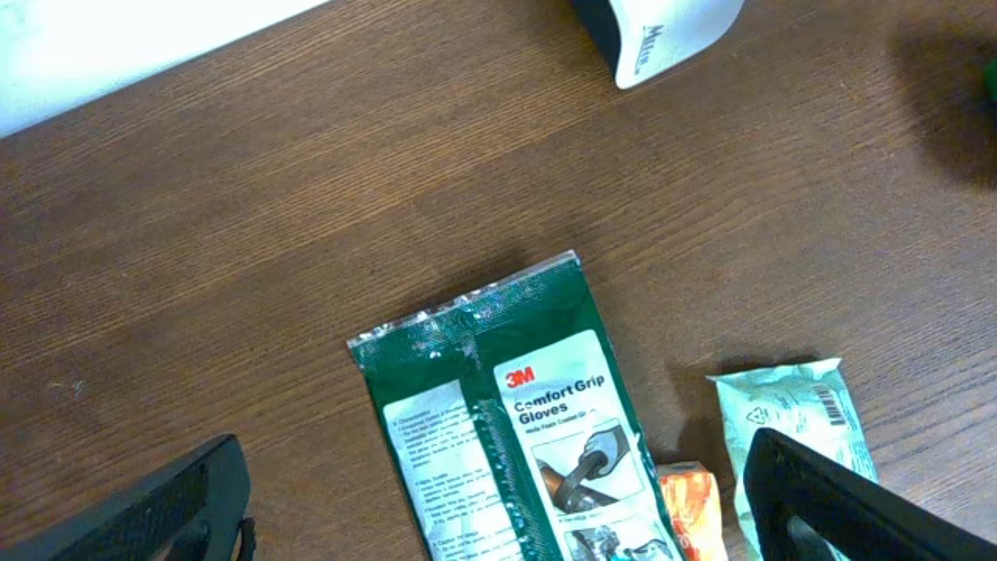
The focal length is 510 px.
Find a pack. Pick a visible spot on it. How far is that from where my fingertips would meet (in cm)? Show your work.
Where the fingertips would meet: pixel (494, 460), depth: about 9.5 cm
Pack: pixel (514, 435), depth: about 27.2 cm
Ahead = object depth - fingertip depth = 27.2 - 9.5 = 17.7 cm
Right of the fingertips: about 0.9 cm
Down from the fingertips: about 4.9 cm
Total distance = sqrt(ahead^2 + right^2 + down^2) = sqrt(17.7^2 + 0.9^2 + 4.9^2) = 18.4 cm
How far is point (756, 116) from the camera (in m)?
0.326
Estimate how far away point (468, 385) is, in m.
0.280
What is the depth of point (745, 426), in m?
0.274
